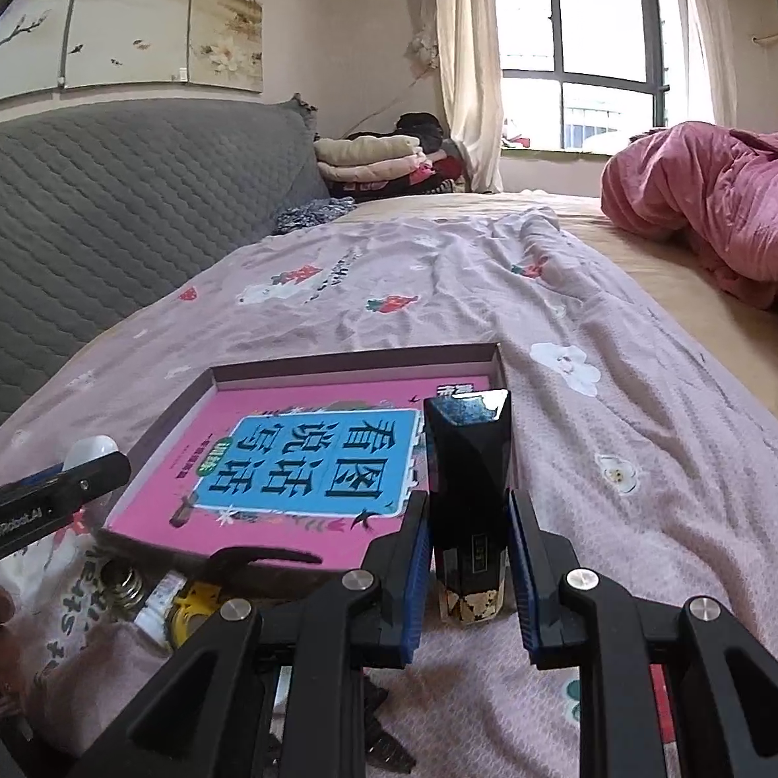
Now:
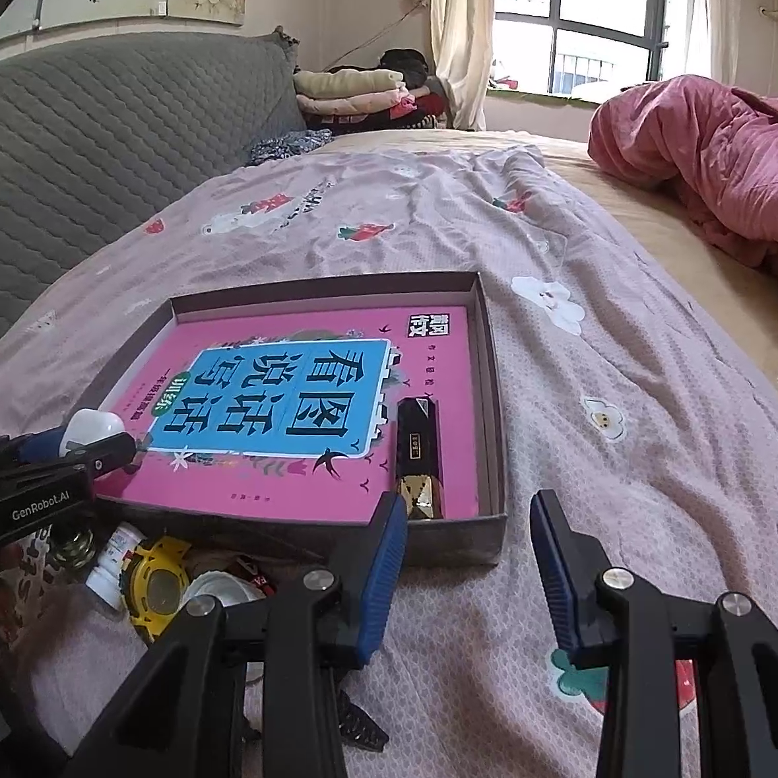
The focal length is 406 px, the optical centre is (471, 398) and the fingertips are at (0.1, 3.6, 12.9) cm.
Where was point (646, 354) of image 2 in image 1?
[657, 410]
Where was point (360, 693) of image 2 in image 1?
[391, 722]
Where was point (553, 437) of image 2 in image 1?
[568, 493]
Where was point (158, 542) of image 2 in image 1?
[191, 588]
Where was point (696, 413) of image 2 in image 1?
[706, 461]
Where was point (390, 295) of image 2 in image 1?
[418, 367]
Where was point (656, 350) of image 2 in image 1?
[667, 406]
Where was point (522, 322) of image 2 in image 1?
[541, 387]
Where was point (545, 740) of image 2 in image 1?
[560, 763]
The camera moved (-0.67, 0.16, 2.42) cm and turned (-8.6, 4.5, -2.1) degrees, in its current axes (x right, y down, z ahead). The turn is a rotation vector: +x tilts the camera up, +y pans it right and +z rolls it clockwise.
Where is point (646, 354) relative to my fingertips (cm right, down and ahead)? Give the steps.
Match in image 1: (657, 410)
Lens distortion: too large to triangulate
Depth ≈ 28.2 cm
Right of the camera ≈ 13.0 cm
Down from the camera ≈ -3.3 cm
From the fingertips = (right, down, depth) - fingertips = (13.0, -3.3, 28.2) - (0.1, 3.6, 12.9) = (12.9, -6.9, 15.3) cm
Between the fingers? no
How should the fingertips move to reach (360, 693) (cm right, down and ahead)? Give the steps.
Match in image 1: (391, 722)
Lens distortion: too large to triangulate
Depth ≈ 12.7 cm
Right of the camera ≈ -4.5 cm
Down from the camera ≈ 11.9 cm
From the fingertips = (right, down, depth) - fingertips = (-4.5, 11.9, 12.7) - (0.1, 3.6, 12.9) = (-4.6, 8.3, -0.2) cm
Between the fingers? no
